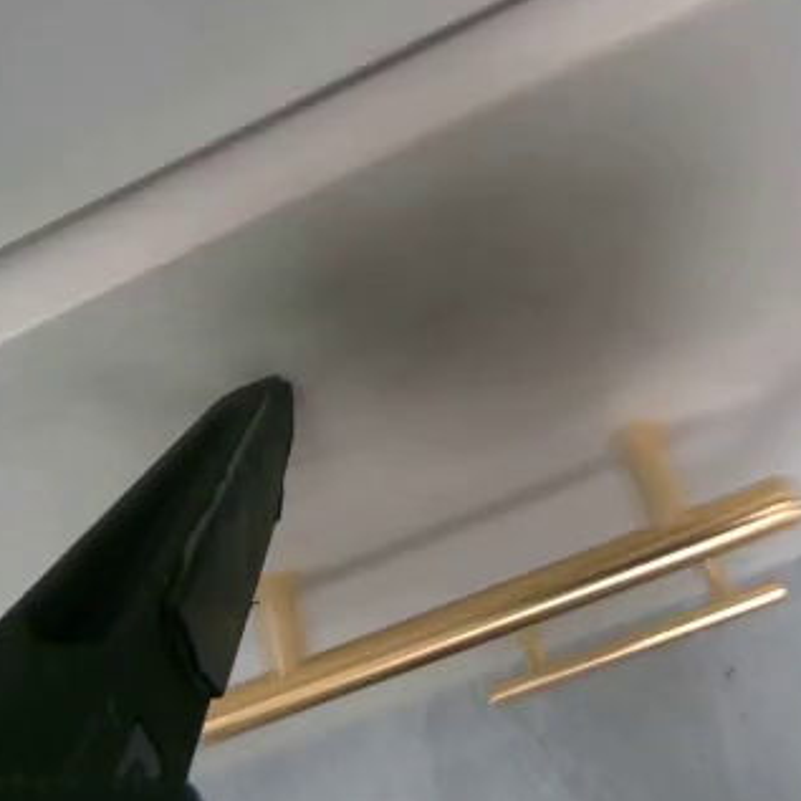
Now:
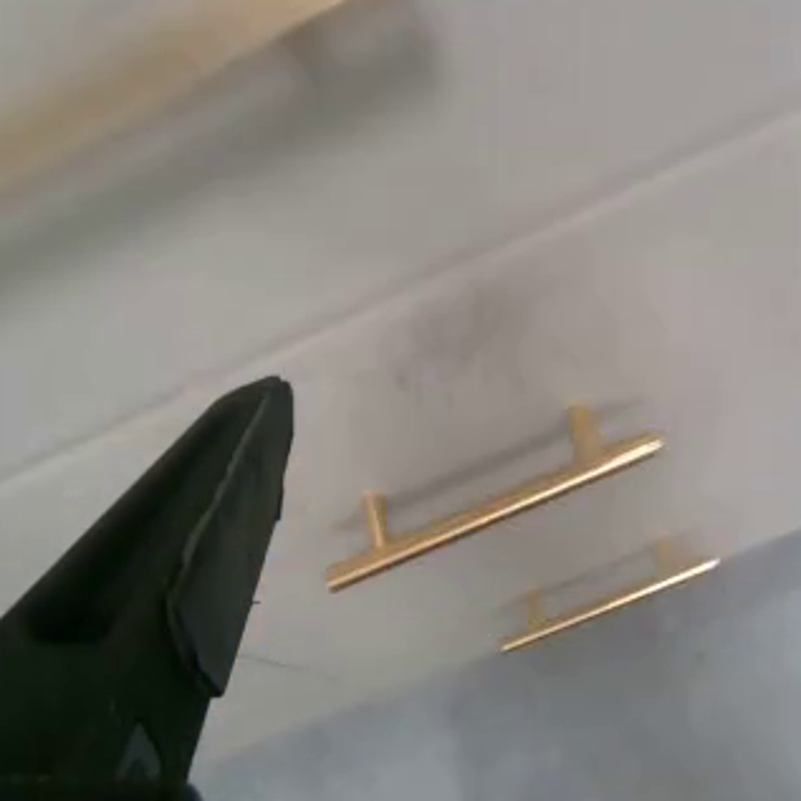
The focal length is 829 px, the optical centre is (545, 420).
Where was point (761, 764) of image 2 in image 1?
out of view
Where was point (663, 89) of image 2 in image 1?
out of view
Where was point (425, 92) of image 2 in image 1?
out of view
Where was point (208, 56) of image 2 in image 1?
out of view
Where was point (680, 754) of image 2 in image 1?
[707, 788]
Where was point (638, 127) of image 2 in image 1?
out of view
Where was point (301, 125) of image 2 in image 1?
out of view
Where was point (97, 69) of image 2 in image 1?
out of view
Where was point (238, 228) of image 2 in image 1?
out of view
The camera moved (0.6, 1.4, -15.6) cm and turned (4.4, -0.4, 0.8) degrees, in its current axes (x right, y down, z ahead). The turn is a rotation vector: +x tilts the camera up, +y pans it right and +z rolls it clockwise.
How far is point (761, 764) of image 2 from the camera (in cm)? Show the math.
Same point in image 1: out of view, so can't triangulate
Depth ≈ 70.2 cm
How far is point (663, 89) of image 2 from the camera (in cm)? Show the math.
Same point in image 1: out of view, so can't triangulate
Depth ≈ 20.5 cm
